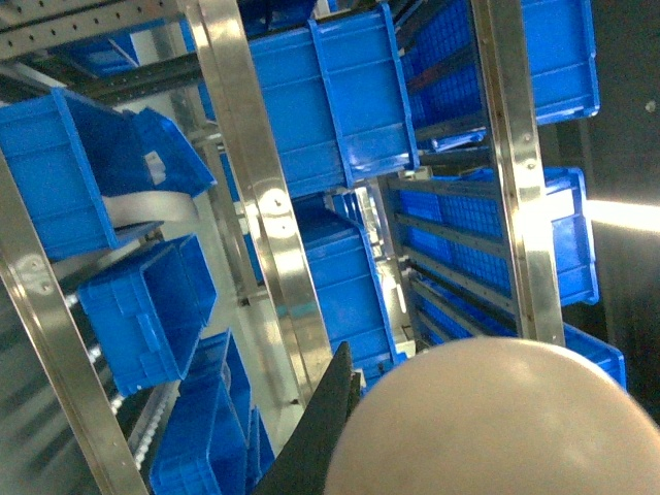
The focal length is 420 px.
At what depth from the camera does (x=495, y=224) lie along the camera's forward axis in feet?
3.673

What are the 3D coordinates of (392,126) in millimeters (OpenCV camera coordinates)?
(114, -285, 906)

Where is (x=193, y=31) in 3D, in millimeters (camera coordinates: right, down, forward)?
(-248, -381, 694)

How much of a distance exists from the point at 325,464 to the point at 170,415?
147.1cm

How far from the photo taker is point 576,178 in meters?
1.001

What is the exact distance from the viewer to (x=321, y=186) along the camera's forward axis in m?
0.876

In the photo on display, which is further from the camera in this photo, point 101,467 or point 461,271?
point 461,271

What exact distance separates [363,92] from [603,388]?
895 millimetres

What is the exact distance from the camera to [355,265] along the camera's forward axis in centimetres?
94.7

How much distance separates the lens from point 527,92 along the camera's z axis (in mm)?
829

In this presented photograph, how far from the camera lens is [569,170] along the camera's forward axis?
3.303 feet

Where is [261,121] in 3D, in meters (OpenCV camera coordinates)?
(-0.159, -0.273, 0.834)

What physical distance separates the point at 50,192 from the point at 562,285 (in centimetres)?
124.3

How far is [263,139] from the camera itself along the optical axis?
840mm

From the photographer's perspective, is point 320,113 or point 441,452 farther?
point 320,113

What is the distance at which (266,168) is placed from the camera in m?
0.850

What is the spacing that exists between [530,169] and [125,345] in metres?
1.047

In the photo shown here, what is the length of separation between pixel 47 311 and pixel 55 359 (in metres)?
0.116

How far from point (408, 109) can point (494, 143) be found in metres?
0.203

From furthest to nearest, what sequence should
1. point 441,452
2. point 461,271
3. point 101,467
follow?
point 461,271 → point 101,467 → point 441,452

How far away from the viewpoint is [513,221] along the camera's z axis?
953mm

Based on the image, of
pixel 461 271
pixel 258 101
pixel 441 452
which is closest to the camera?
pixel 441 452

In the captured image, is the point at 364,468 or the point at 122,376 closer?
the point at 364,468
